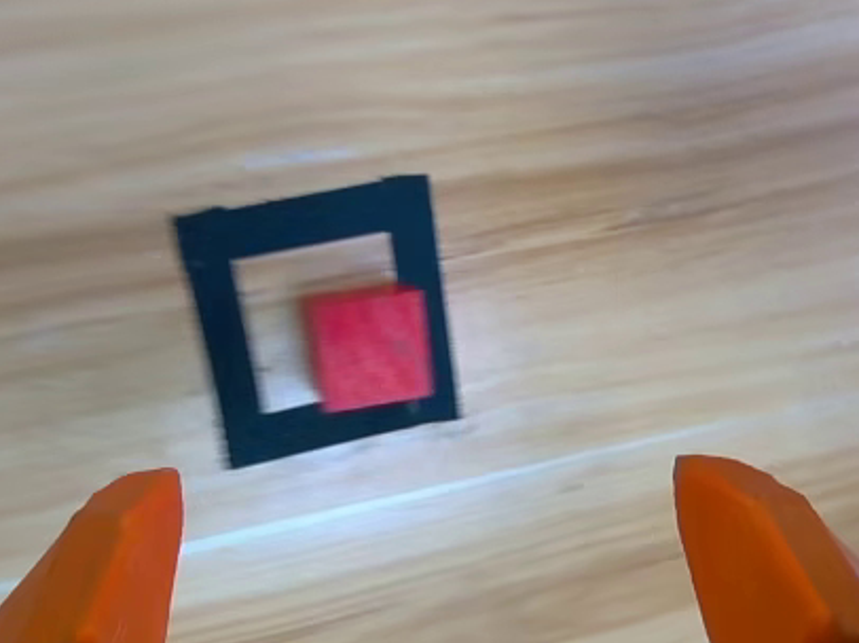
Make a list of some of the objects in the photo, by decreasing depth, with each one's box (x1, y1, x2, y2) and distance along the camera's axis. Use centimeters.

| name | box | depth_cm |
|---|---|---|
| black square tape outline | [173, 176, 459, 467] | 32.1 |
| red cube | [305, 283, 434, 412] | 31.2 |

